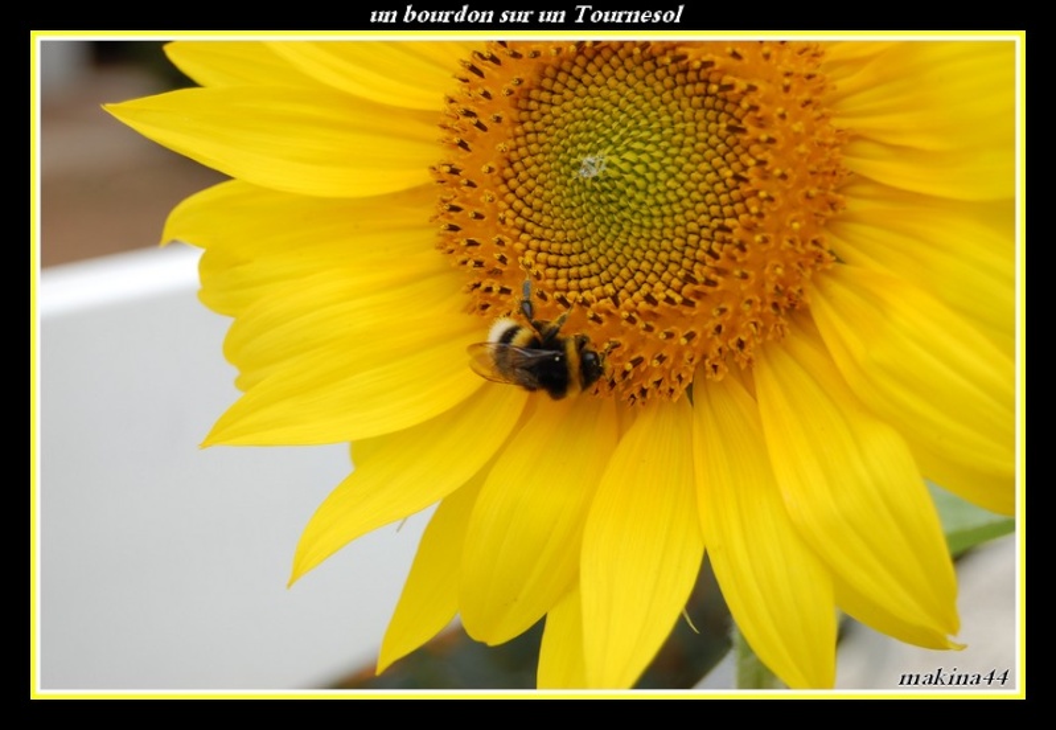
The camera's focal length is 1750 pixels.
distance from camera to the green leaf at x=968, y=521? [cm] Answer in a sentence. Measured from the camera, the green leaf at x=968, y=521 is 26.2 cm away.
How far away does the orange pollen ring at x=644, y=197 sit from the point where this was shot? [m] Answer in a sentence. The orange pollen ring at x=644, y=197 appears at a camera distance of 0.259 m.
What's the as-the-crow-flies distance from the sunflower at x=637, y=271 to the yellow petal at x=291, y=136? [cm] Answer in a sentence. A straight line from the sunflower at x=637, y=271 to the yellow petal at x=291, y=136 would be 5.7 cm long.
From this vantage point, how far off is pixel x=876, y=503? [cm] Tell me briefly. Pixel x=876, y=503 appears at a camera distance of 24.5 cm.
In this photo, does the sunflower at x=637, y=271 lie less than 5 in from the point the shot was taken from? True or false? False.
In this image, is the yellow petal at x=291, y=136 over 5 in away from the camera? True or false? True.
